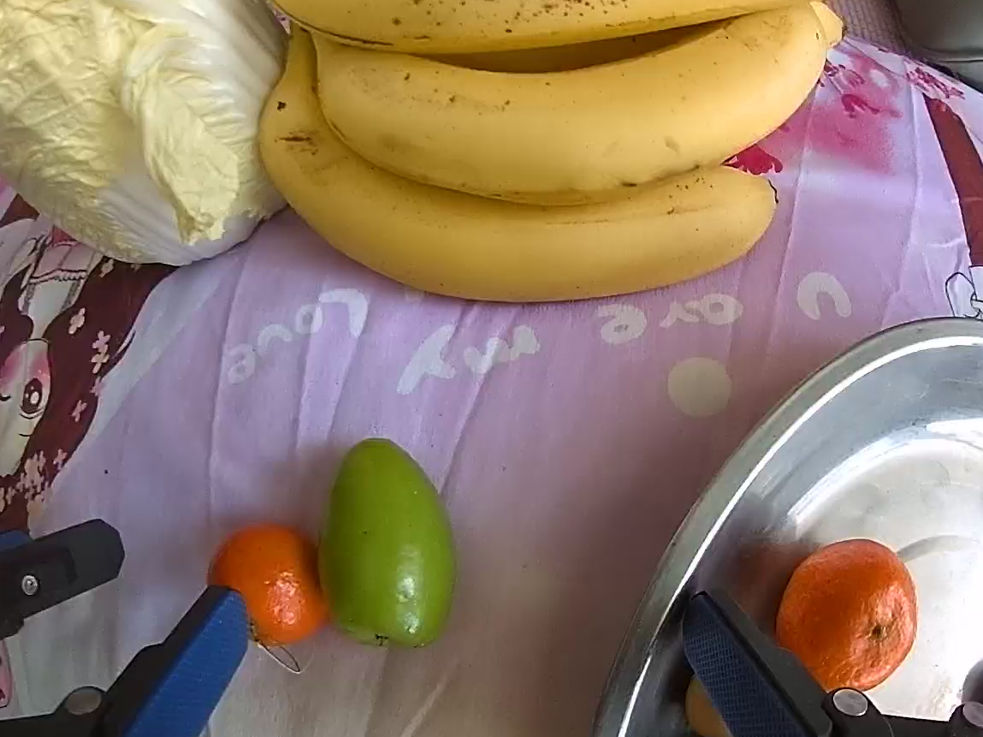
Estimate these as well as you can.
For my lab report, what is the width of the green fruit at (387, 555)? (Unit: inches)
around 1.4 in
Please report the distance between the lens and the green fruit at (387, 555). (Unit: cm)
around 12.6 cm
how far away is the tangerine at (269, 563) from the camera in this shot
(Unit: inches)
around 5.2 in
